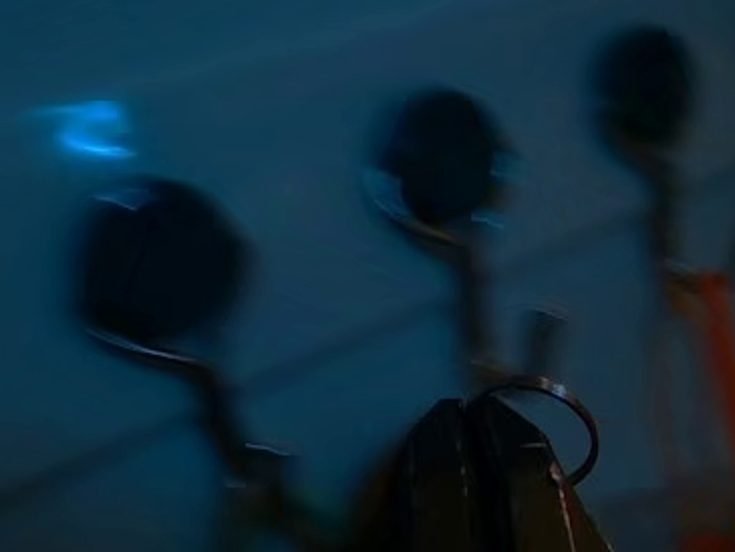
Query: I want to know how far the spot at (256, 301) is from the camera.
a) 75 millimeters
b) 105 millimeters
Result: b
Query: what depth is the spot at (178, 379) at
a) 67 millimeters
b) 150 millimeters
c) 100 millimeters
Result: c
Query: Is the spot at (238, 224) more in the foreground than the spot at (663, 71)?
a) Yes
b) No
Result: a
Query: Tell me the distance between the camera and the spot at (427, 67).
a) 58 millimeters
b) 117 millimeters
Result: b
